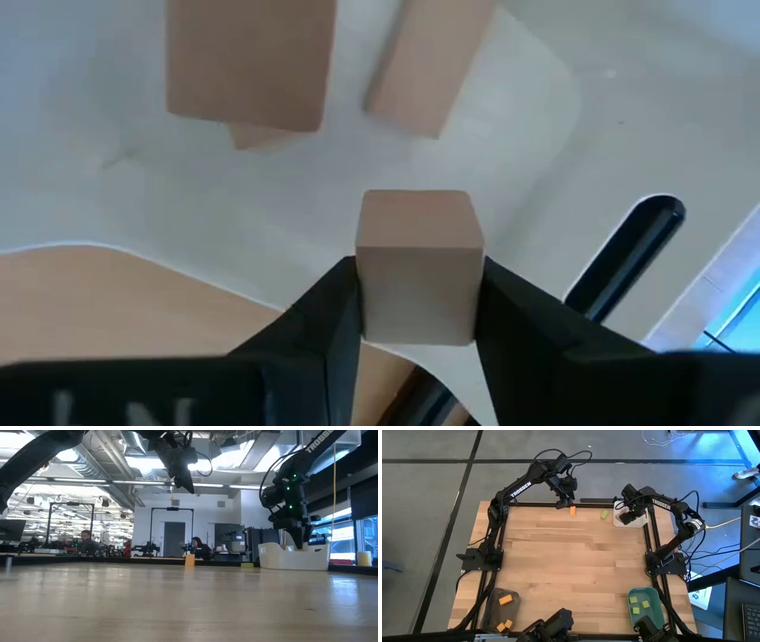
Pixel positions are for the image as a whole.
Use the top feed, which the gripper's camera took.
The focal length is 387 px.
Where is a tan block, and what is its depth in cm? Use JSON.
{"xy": [418, 263], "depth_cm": 8.8}
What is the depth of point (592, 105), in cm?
18.1
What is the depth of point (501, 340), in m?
0.08
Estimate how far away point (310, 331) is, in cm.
6.5
